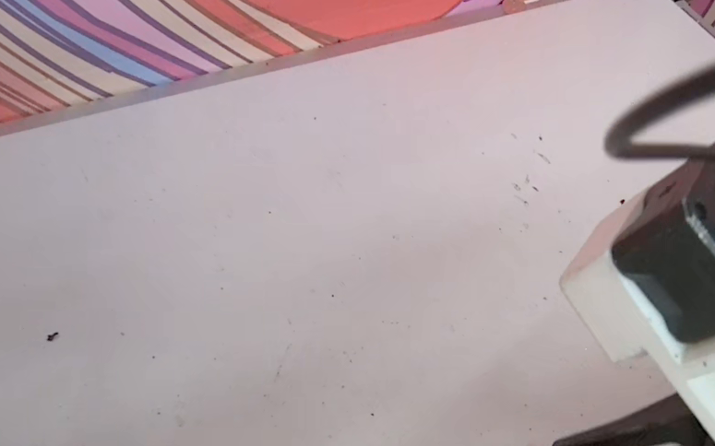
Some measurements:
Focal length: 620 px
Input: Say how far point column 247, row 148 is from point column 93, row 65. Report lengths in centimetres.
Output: 12
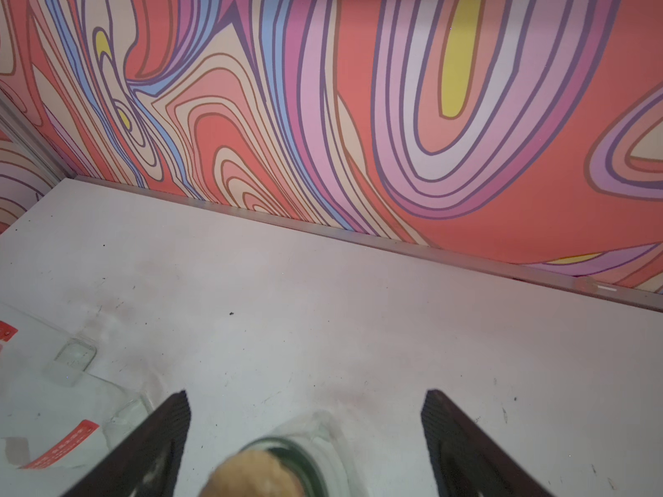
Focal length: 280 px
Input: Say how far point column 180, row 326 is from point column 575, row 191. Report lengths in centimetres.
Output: 51
